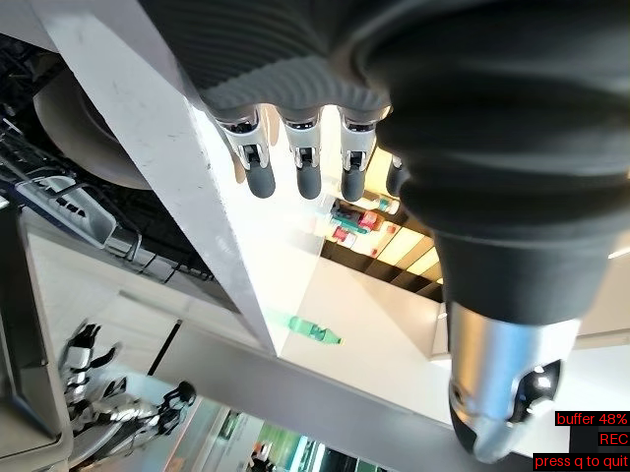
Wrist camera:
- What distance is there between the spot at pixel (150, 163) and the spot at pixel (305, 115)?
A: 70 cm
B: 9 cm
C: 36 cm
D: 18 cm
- B
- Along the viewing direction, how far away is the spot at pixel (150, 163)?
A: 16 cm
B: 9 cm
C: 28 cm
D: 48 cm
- A
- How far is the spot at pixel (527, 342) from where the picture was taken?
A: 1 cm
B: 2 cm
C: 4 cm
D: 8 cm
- D
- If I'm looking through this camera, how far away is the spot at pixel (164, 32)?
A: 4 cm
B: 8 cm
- B
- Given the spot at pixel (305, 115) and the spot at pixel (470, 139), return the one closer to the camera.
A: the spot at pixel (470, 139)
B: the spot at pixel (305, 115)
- A
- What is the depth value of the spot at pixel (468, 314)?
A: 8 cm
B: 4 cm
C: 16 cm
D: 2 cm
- A
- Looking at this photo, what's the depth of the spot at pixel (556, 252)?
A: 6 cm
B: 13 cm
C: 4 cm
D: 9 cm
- A
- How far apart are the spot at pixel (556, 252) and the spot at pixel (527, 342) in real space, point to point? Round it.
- 3 cm
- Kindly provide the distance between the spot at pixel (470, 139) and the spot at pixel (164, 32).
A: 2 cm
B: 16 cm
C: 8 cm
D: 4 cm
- C
